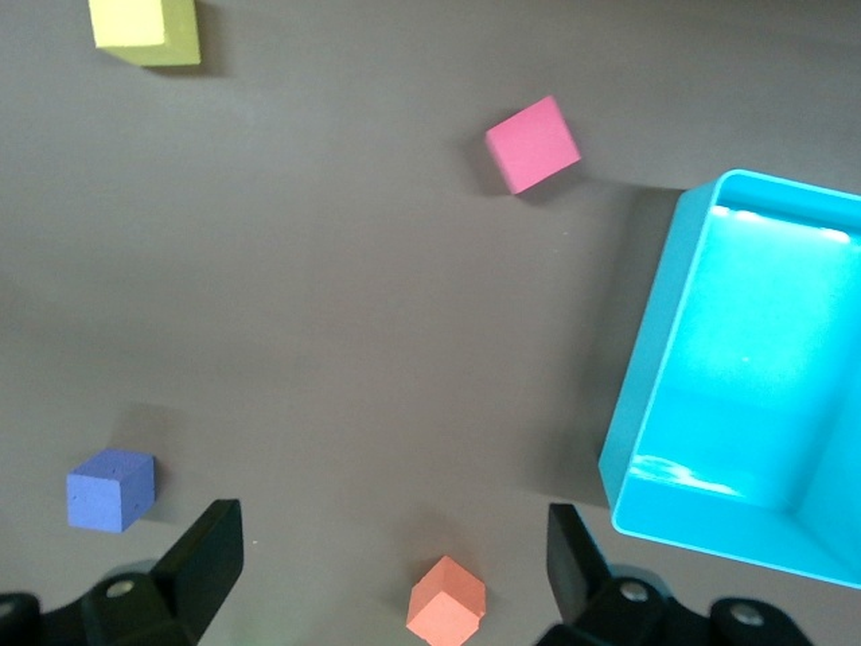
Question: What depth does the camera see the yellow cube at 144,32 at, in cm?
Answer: 44.3

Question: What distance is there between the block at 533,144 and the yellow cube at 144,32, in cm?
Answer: 34.7

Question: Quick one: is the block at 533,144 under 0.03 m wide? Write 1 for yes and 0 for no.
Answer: 0

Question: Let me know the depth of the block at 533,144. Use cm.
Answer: 43.5

